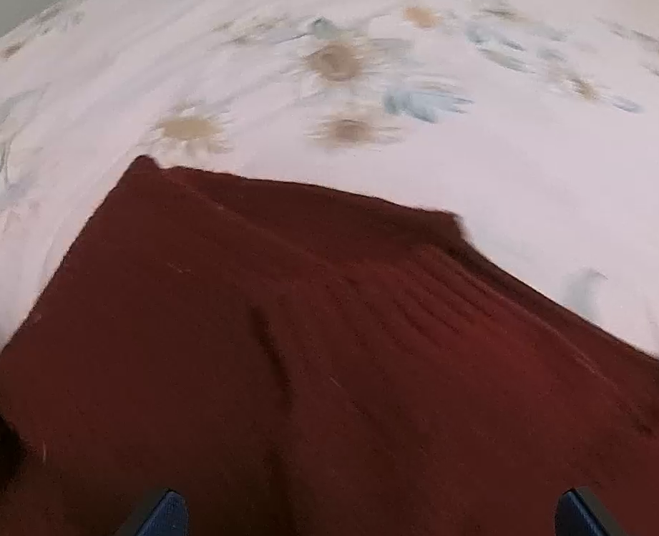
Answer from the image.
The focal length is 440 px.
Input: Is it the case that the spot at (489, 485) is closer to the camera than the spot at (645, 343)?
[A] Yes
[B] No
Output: A
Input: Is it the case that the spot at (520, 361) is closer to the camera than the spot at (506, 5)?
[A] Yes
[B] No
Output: A
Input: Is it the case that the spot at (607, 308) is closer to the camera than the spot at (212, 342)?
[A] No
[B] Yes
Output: A
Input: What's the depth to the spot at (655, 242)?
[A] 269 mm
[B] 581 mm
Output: A
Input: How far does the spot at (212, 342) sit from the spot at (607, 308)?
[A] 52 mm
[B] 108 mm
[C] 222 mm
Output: C
